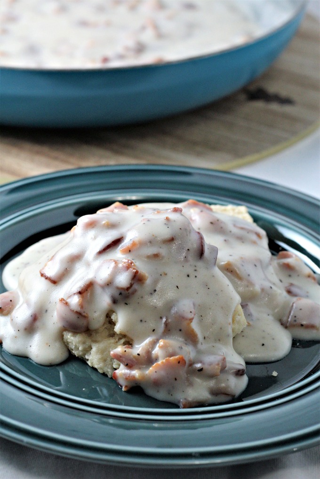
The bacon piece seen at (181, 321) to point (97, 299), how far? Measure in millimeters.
Best guess: 50 millimeters.
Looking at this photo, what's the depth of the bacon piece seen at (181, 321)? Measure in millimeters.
524 millimeters or so.
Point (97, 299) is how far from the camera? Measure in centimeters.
Somewhere near 53 centimeters.
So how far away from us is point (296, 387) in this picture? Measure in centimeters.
I'd estimate 52 centimeters.
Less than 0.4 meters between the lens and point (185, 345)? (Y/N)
N
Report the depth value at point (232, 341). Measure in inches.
The camera is 22 inches from point (232, 341).
